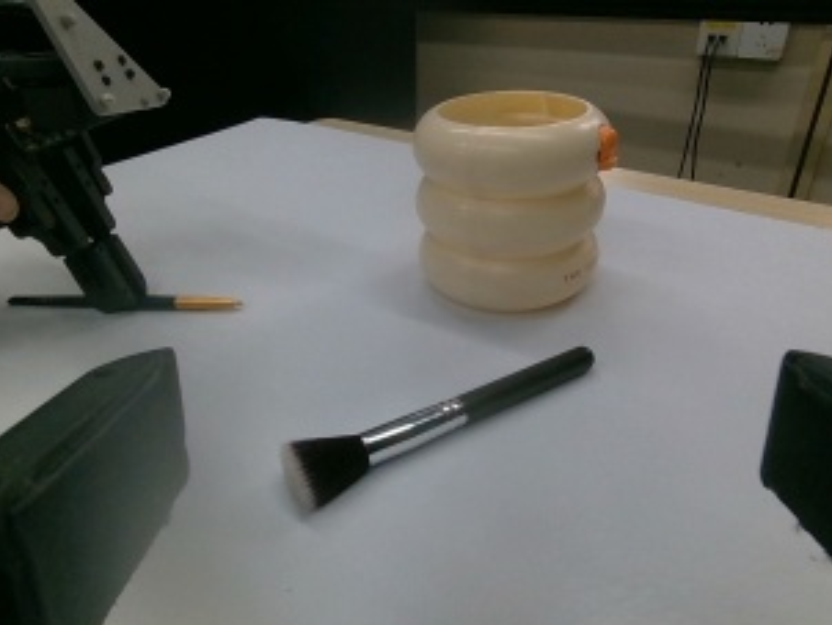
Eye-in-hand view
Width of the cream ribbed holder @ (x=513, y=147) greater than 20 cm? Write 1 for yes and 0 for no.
0
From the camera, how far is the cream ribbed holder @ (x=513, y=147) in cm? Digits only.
27.4
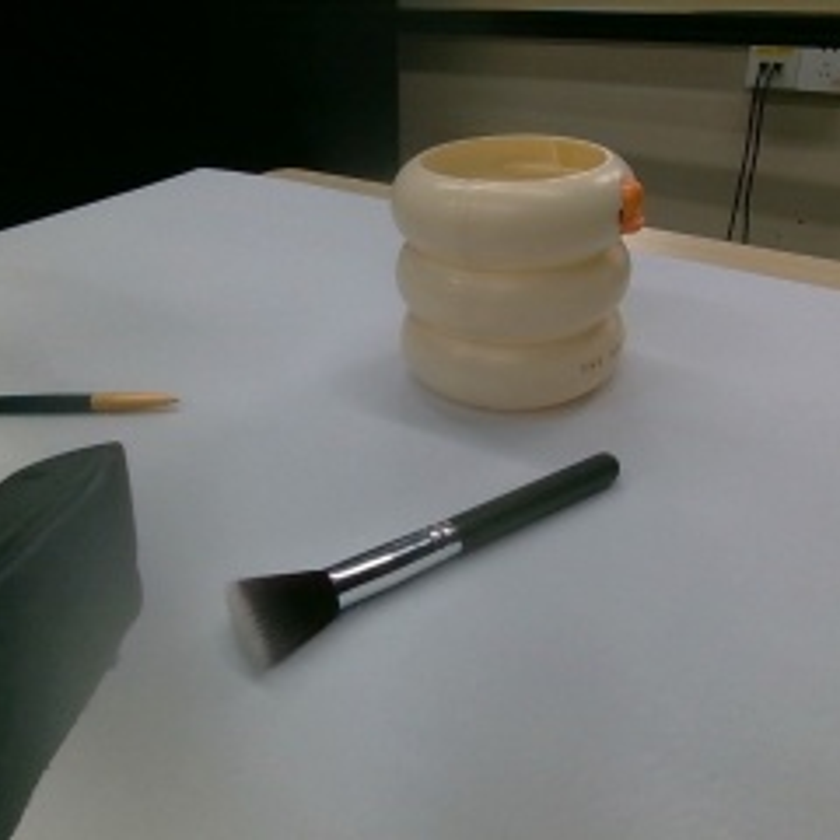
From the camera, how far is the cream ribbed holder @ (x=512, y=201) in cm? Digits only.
28.0
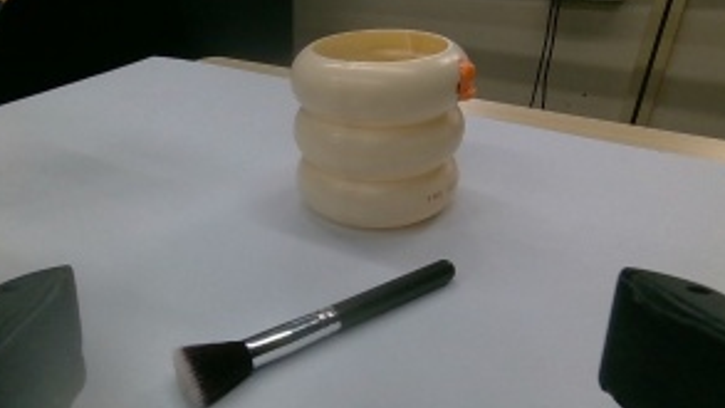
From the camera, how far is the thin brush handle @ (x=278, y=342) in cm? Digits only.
23.5
